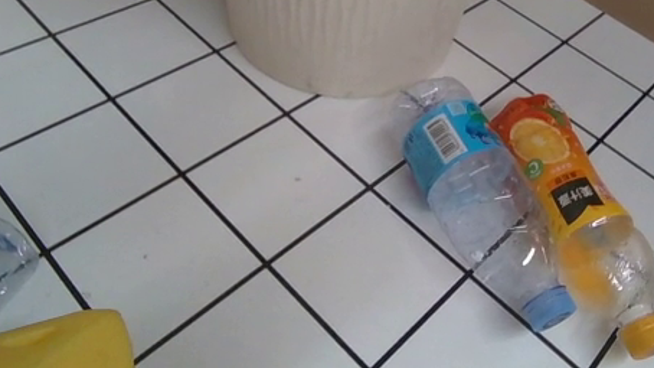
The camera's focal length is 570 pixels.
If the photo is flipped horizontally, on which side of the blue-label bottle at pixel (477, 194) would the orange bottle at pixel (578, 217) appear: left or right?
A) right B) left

B

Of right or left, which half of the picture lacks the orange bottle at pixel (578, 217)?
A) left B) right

A

